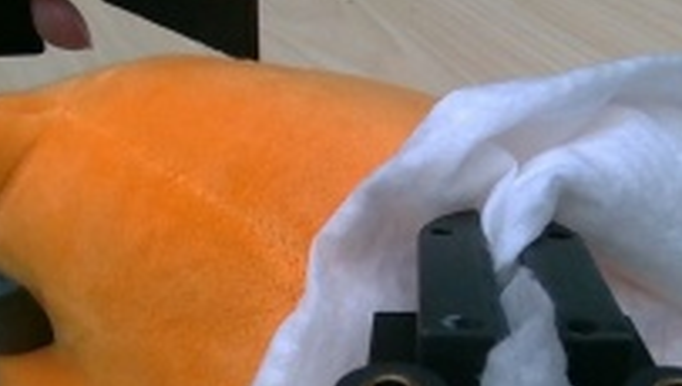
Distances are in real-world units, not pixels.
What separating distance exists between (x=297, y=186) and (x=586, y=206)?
42 mm

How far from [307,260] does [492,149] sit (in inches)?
1.21

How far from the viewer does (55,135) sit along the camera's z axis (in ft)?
0.419

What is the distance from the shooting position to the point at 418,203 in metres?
0.105

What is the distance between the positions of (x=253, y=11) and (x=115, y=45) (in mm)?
225

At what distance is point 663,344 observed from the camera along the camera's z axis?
10.5 centimetres

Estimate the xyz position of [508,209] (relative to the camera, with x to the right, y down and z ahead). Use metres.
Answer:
(0.023, 0.002, 0.099)

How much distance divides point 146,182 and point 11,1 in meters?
0.076

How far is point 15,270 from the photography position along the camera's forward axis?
143mm

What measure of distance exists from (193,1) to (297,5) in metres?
0.206

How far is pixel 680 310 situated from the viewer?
0.110m

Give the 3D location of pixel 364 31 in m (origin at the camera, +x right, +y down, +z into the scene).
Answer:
(0.012, -0.075, 0.342)

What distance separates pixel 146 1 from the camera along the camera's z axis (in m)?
0.178

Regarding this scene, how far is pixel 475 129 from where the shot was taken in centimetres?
10.1

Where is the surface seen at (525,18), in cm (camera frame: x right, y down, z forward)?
(8.5, -8.0, 32.9)

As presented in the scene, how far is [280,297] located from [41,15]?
0.392 ft

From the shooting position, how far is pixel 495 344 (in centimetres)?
7.4

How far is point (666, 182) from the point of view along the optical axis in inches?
3.80
